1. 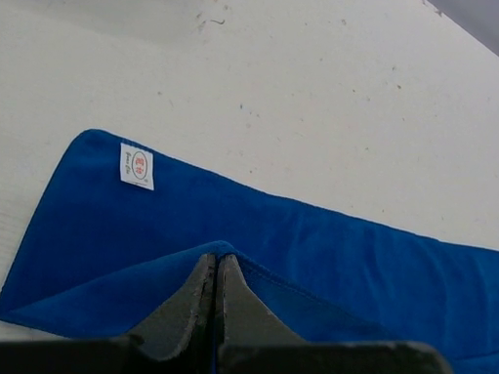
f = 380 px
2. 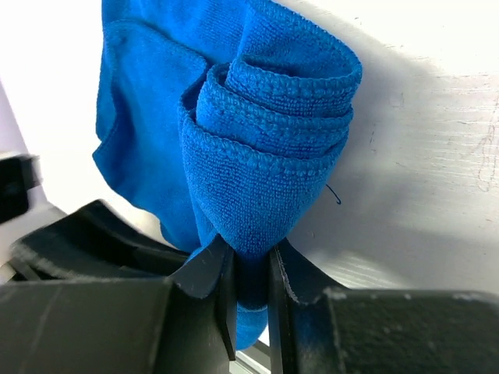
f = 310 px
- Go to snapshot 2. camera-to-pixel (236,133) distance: 0.096 m
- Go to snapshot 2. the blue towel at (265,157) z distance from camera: 0.093 m
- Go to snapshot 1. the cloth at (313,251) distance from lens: 0.342 m
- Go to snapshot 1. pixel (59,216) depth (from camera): 0.247 m
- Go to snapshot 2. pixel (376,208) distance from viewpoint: 0.125 m
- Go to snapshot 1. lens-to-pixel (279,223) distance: 0.333 m
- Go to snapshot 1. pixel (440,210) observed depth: 0.459 m
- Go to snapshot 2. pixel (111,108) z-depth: 0.192 m
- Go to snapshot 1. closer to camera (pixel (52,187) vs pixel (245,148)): pixel (52,187)
